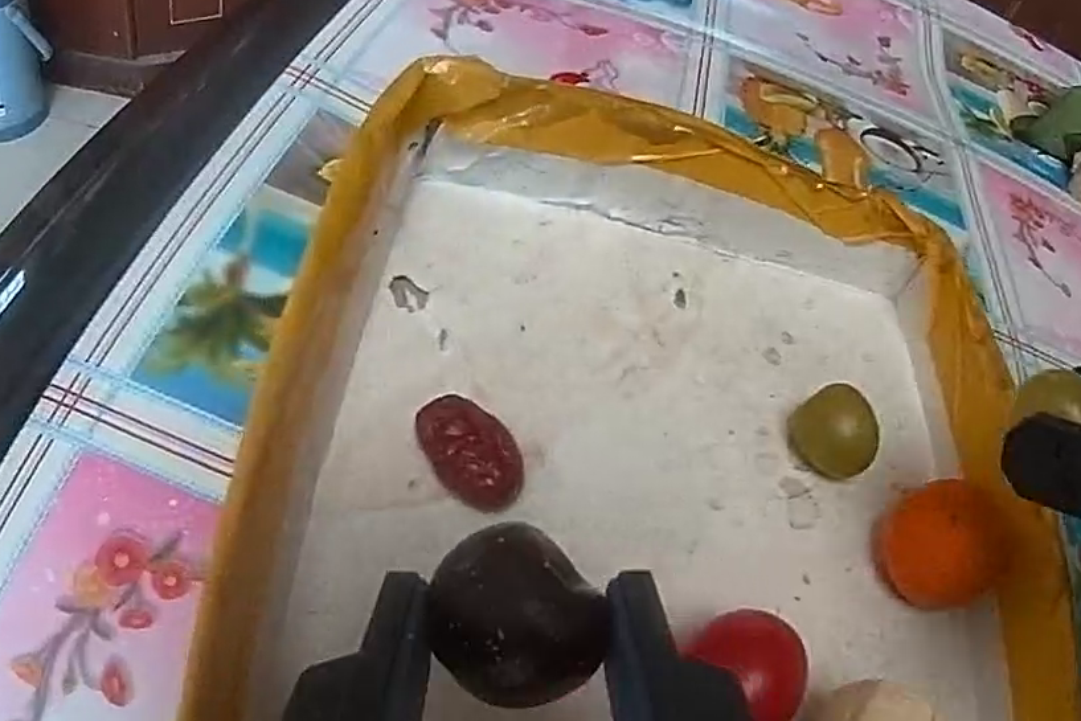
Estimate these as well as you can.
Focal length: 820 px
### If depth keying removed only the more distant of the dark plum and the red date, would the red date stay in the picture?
No.

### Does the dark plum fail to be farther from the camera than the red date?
Yes.

